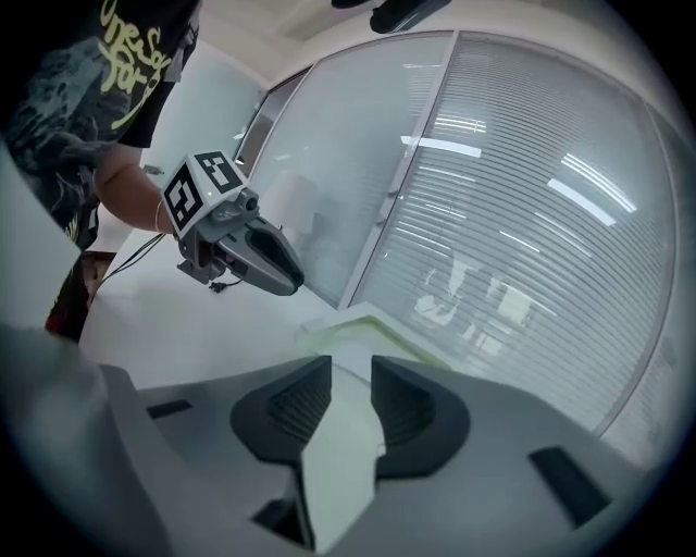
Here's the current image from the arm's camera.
**What depth would a depth sensor at the camera report for the folder at column 360, row 332? Measure in cm.**
approximately 38.6 cm

**Is it the case that pixel column 418, row 276 lies farther from the camera than pixel column 350, row 398? (Y/N)**
Y

**Which of pixel column 208, row 256 and pixel column 295, row 331 is at the greater distance from the camera?**
pixel column 295, row 331

**Now find how far pixel column 275, row 323 is from the folder at column 360, row 332. Measure in cm.**
approximately 19.7 cm

